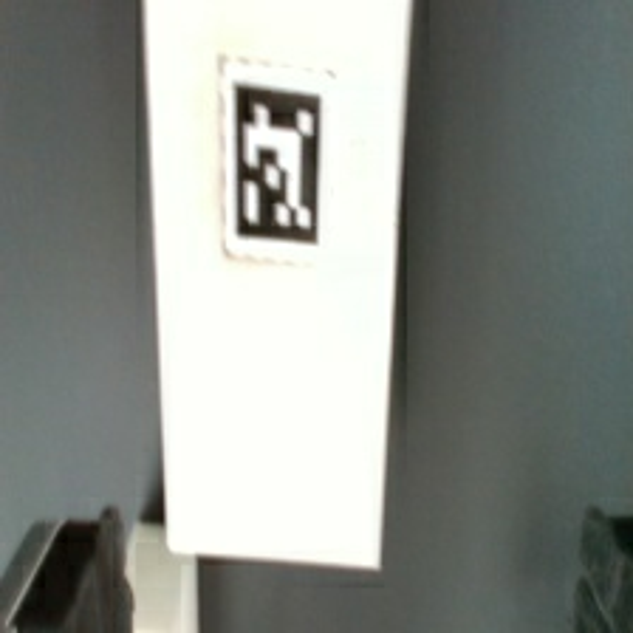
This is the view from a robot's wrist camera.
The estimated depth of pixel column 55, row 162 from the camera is 135 mm.
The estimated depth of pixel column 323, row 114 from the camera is 98 mm.
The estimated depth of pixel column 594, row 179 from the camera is 136 mm.
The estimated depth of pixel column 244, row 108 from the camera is 98 mm.
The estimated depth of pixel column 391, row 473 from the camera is 155 mm.
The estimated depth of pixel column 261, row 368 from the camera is 112 mm.
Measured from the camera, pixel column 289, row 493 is 120 mm away.
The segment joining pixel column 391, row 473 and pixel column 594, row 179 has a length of 82 mm.
